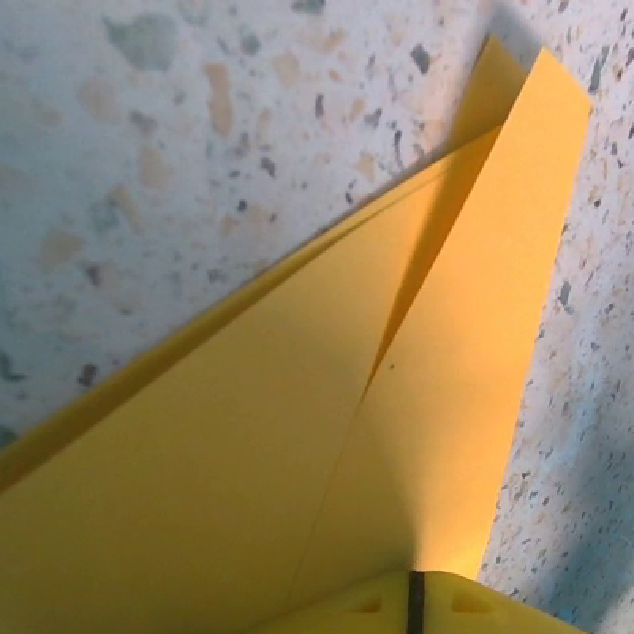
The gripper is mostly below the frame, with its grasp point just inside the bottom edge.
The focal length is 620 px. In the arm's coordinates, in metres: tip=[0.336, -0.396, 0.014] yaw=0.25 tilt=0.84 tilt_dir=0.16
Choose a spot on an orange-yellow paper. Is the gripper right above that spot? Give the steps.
Orange-yellow paper: pixel (309, 443)
Spot straight below the gripper: (407, 599)
Offset right in the image ≈ -0.014 m
Offset up in the image ≈ 0.037 m
Image right, in the arm's axes = (cos(yaw), sin(yaw)) = (cos(0.25), sin(0.25)) = (0.969, 0.247)
Image up, in the arm's axes = (-sin(yaw), cos(yaw)) = (-0.247, 0.969)
Move = offset right × image right + offset up × image up = -0.014 × (0.969, 0.247) + 0.037 × (-0.247, 0.969) = (-0.023, 0.032) m
Target = tip + move = (0.336, -0.396) + (-0.023, 0.032) = (0.313, -0.364) m
Distance to move = √((-0.023)² + 0.032²) = 0.039 m
Lined up (within 0.02 m)? 0.039 ≥ 0.02, so no
